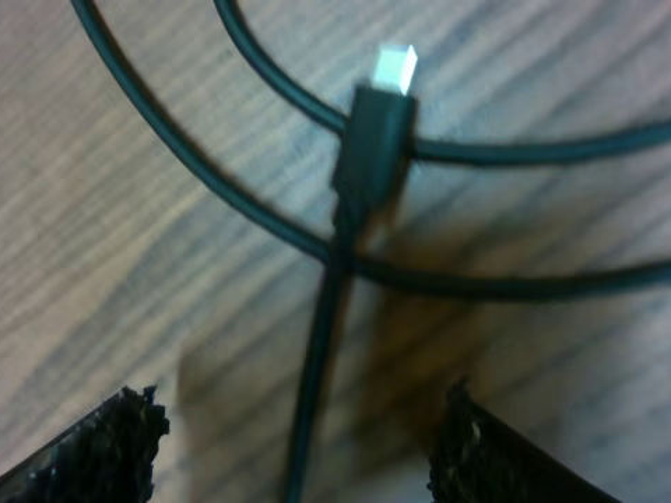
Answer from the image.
what is distance of the surface at column 94, row 224 to the camera
(A) 11.8 cm
(B) 8.0 cm
(C) 17.4 cm
Answer:
A
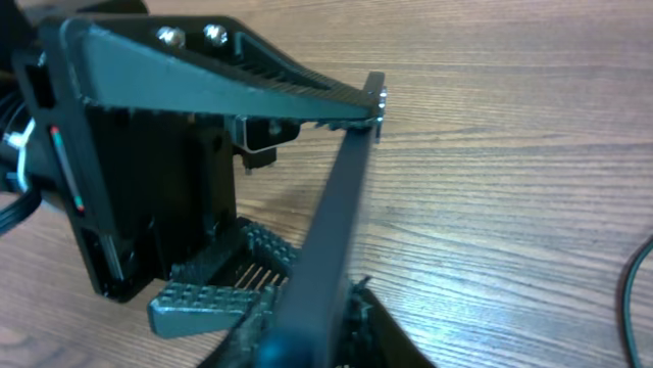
what is distance of the surface at column 395, row 124 to the camera
(A) 35.8 cm
(B) 25.0 cm
Answer:
A
